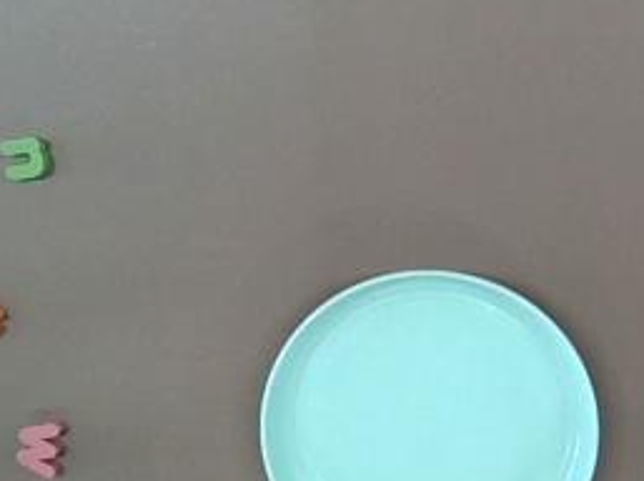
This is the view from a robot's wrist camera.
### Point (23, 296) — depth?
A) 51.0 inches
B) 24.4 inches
B

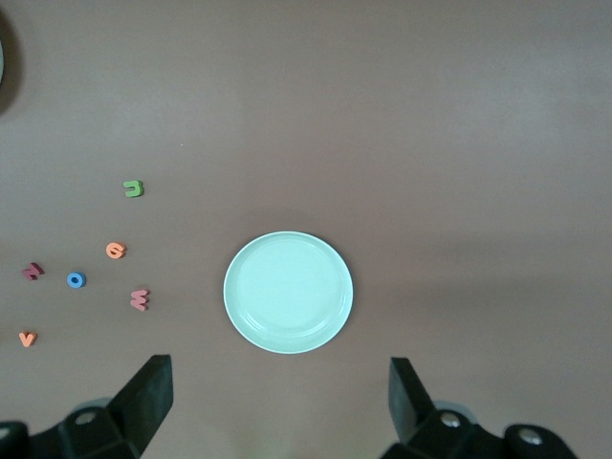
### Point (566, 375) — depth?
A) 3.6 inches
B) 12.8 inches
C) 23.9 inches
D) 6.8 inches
C

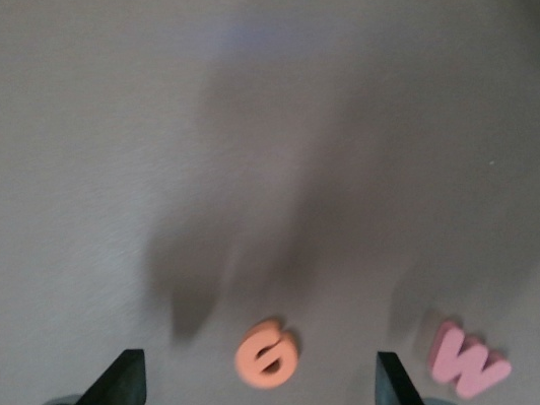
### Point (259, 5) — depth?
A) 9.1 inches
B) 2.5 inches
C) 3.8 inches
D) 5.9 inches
D

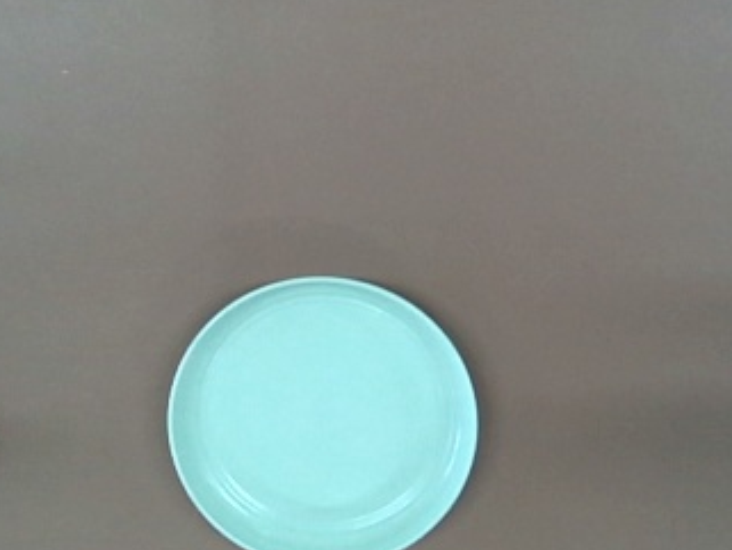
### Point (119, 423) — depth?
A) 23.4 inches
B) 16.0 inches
A

